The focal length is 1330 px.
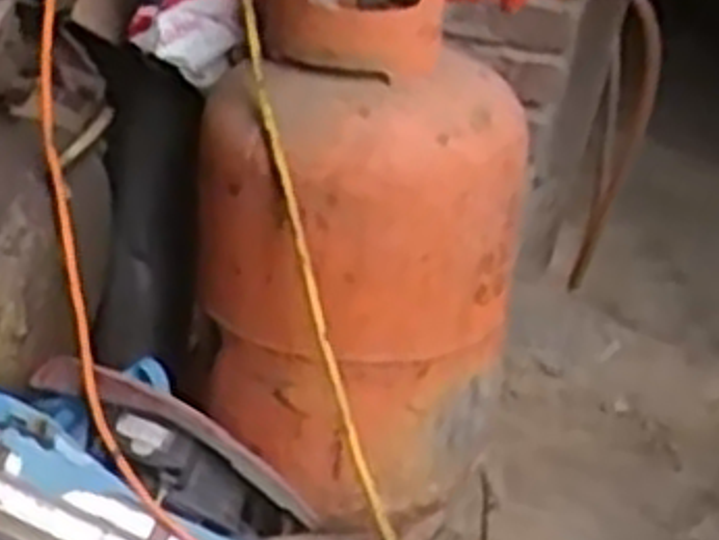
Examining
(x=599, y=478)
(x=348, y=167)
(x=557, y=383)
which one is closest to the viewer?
(x=348, y=167)

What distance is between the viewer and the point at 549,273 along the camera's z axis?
1.880 m

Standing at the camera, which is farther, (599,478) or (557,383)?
(557,383)

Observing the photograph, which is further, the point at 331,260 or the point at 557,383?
the point at 557,383

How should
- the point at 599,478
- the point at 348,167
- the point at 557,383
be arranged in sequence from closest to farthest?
the point at 348,167 < the point at 599,478 < the point at 557,383

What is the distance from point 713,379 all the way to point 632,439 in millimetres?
122

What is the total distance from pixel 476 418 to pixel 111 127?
20.37 inches

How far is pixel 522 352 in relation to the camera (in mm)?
1693

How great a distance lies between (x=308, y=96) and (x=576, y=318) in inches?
25.03

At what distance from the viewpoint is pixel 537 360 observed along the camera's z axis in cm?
168.0

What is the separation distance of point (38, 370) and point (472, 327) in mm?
401

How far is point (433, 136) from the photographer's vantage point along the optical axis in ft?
3.811

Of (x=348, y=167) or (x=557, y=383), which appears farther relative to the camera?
(x=557, y=383)

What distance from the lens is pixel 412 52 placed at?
1202 millimetres

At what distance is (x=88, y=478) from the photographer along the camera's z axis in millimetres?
1142

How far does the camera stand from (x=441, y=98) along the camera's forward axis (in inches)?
45.79

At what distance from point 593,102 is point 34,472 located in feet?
2.745

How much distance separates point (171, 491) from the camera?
1.155 m

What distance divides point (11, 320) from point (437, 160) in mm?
409

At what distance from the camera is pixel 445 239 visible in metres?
1.199

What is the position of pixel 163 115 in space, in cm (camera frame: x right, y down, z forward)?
(-21.3, -16.7, 144.3)

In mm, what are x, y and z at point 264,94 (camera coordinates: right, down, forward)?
(-84, -153, 1175)

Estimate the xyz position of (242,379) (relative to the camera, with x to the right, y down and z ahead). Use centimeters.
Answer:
(-11.4, 10.6, 128.1)
